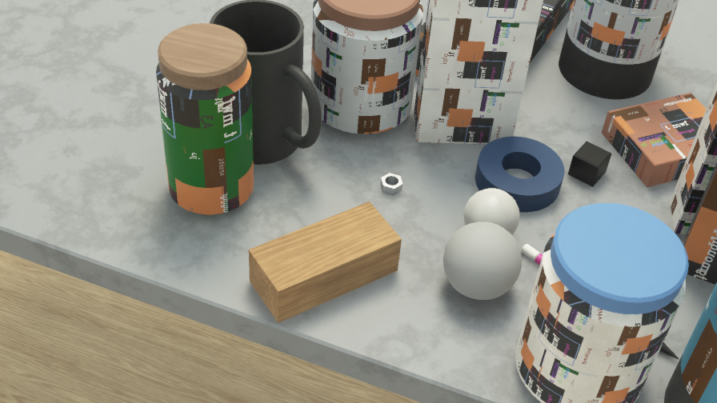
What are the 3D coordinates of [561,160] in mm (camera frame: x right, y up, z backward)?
(167, 34, -819)

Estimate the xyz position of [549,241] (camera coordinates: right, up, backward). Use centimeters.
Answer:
(12.1, -2.6, -63.1)

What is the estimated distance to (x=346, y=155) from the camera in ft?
2.74

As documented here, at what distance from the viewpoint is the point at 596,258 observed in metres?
0.60

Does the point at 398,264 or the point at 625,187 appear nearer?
the point at 398,264

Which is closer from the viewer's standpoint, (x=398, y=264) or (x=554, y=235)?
(x=554, y=235)

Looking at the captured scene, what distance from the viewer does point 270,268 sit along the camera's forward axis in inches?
27.45

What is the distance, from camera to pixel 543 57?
3.113 feet

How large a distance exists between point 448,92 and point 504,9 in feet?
0.29

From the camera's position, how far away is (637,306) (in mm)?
580

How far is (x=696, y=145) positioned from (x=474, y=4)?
0.660 feet

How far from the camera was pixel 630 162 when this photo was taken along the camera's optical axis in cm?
84.3

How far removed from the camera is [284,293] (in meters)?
0.69

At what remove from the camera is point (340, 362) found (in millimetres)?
705

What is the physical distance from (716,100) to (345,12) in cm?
28.4

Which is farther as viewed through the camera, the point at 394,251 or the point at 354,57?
the point at 354,57

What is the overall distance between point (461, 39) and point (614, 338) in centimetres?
28.5

